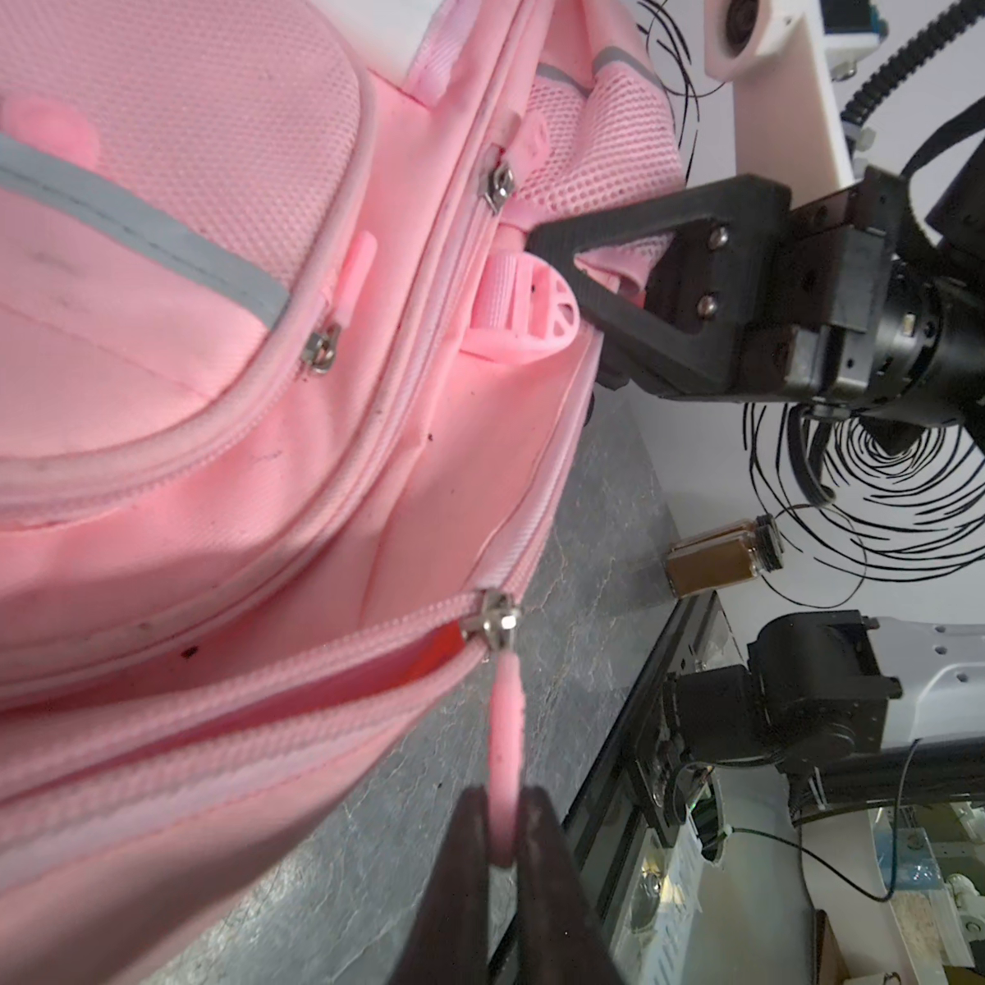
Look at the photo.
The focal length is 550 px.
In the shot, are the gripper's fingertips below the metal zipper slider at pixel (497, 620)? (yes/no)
Yes.

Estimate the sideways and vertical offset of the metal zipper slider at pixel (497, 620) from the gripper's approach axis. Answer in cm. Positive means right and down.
-0.1, -2.4

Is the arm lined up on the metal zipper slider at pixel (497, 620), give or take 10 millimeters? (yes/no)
No.

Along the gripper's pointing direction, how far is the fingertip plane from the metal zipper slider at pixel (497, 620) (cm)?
1.8

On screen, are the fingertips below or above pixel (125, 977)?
Above.

